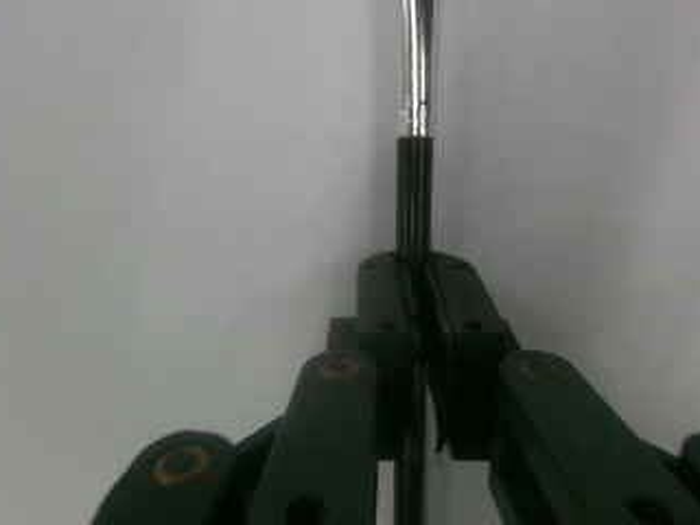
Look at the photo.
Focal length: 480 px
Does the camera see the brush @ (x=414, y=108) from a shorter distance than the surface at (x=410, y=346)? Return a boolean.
False

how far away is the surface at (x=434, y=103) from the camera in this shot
10.1 centimeters

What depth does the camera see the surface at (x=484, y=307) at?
7.4 centimeters

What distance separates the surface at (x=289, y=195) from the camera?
10.5 centimeters

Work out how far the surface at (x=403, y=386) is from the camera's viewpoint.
7.2 centimeters

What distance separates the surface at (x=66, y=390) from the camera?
11.3 centimeters

